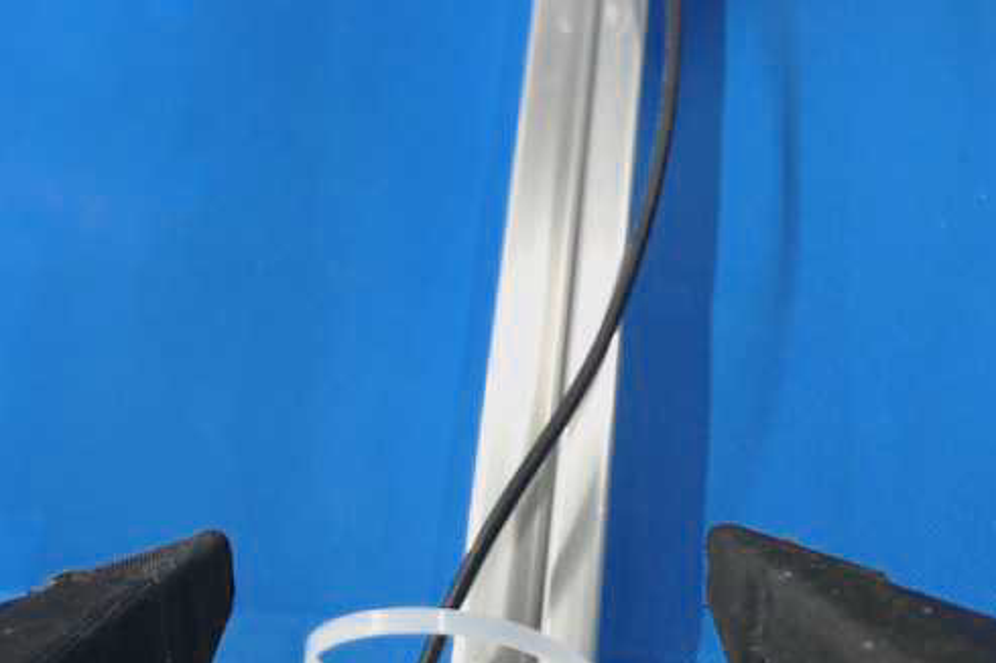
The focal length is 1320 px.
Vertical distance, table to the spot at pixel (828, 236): 0 mm.
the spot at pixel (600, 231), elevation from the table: 26 mm.
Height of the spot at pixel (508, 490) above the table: 31 mm.
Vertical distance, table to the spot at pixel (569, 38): 24 mm.
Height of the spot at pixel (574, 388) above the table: 29 mm.
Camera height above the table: 282 mm.
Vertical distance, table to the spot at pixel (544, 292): 26 mm.
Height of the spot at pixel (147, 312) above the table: 0 mm.
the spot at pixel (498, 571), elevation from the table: 28 mm.
